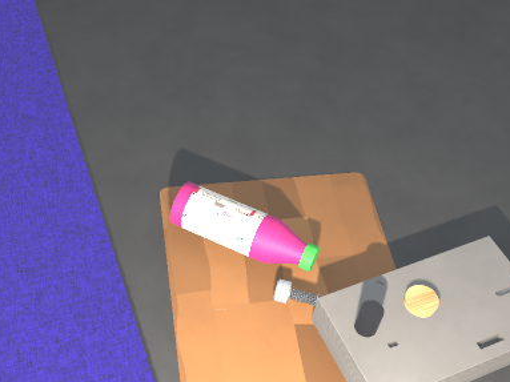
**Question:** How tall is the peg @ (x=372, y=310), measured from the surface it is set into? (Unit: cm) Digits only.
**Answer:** 3

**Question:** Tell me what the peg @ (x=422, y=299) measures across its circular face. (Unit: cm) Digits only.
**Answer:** 3

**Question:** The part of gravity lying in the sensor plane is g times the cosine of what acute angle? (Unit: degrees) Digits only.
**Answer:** 50

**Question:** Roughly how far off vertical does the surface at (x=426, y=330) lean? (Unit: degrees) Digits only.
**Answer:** 90

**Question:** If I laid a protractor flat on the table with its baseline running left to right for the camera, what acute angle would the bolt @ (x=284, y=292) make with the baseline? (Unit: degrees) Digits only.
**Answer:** 15

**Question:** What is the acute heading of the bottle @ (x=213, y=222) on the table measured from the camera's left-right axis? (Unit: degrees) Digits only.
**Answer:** 25

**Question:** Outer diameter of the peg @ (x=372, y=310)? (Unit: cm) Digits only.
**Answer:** 2

